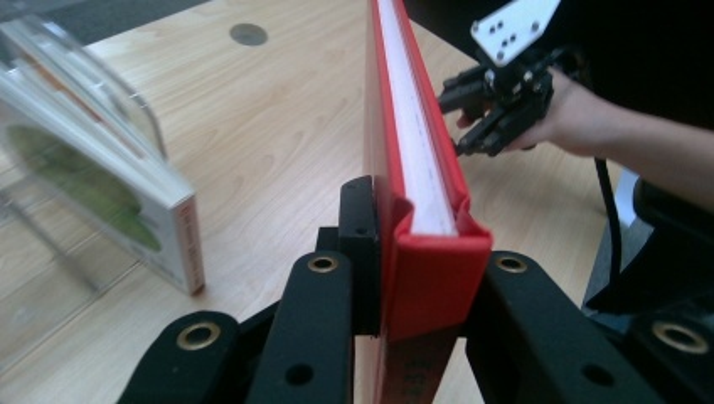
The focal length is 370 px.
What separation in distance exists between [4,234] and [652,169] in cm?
57.9

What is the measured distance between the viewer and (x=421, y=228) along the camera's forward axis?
63 mm

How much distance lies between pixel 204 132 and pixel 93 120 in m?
0.181

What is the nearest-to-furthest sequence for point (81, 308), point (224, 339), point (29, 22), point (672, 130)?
1. point (224, 339)
2. point (29, 22)
3. point (81, 308)
4. point (672, 130)

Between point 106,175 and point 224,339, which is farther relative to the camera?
point 106,175

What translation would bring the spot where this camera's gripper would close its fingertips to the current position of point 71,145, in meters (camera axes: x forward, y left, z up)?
(0.089, 0.168, 0.033)

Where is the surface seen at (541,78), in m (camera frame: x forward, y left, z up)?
(0.307, -0.156, 0.105)

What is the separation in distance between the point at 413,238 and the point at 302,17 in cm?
56.3

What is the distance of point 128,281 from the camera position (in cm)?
28.7

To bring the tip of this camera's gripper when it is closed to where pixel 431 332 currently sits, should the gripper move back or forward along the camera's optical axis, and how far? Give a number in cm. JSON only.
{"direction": "back", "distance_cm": 3.9}

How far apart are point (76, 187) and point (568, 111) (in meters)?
0.409

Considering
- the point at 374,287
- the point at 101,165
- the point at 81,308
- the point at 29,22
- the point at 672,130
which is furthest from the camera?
the point at 672,130

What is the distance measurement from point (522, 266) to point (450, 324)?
19 millimetres

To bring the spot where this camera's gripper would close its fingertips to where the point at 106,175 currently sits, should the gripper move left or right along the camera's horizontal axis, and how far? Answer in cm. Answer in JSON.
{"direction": "left", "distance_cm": 15.1}

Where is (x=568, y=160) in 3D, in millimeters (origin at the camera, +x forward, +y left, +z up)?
(512, -298, 58)

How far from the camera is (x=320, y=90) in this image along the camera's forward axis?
0.464 meters

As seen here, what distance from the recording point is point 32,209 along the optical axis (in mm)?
300

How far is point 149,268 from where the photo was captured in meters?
0.297

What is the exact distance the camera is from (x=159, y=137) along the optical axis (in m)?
0.222

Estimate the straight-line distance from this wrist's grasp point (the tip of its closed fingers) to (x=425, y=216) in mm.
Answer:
46

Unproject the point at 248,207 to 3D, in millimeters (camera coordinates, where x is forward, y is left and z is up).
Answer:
(349, 104, -5)

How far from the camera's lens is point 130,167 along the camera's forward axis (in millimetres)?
196

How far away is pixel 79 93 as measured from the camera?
0.697 ft

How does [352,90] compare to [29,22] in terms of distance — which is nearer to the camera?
[29,22]

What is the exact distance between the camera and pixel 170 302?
287 mm

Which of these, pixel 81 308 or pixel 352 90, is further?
pixel 352 90

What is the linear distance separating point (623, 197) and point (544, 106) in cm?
26.9
